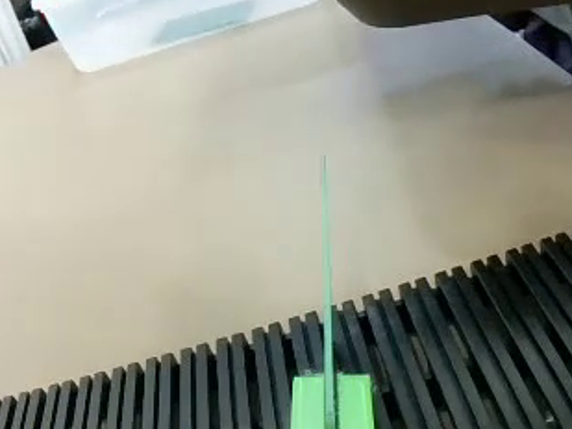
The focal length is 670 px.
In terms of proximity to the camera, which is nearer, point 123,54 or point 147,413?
point 147,413

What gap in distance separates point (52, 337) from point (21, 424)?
0.084 m

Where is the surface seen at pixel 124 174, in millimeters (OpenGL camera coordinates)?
(-119, 29, -484)

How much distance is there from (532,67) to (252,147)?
0.683 feet

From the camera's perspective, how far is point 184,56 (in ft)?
2.218

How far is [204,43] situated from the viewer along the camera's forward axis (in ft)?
2.284

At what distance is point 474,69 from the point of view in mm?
470

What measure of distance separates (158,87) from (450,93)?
0.295 metres

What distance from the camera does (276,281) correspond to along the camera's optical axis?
0.330 m

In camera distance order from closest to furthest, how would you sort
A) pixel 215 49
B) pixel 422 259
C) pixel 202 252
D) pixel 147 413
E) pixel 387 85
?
pixel 147 413 < pixel 422 259 < pixel 202 252 < pixel 387 85 < pixel 215 49

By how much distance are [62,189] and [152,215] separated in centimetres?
11.7

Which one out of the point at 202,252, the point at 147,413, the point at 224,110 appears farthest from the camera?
the point at 224,110

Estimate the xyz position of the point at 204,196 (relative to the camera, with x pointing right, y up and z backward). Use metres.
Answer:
(-0.052, 0.011, -0.423)

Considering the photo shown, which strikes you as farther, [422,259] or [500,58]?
[500,58]

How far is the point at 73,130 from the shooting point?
0.597m

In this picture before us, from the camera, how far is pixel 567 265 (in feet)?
0.825

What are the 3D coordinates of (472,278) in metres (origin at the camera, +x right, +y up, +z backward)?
(0.077, -0.026, -0.268)

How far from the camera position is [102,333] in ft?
1.095

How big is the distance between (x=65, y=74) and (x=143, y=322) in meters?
0.517

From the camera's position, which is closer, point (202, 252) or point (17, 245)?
point (202, 252)

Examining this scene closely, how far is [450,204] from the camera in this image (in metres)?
0.343

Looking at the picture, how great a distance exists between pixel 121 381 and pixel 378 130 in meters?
0.242

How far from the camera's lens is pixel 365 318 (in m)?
0.267
